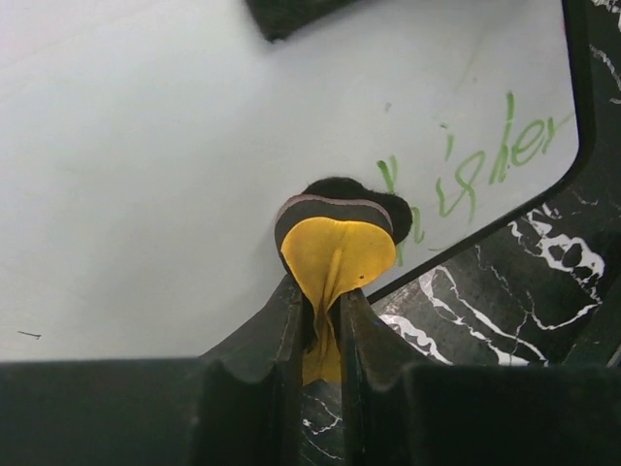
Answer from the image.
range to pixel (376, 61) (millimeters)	102
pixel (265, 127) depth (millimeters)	107
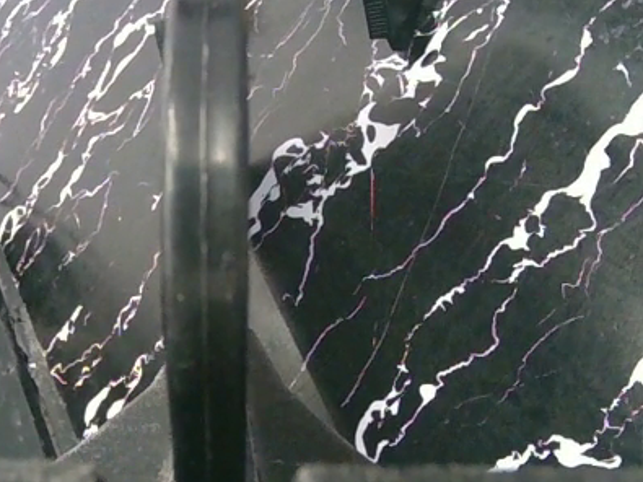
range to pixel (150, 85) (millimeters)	466
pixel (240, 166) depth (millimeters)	58
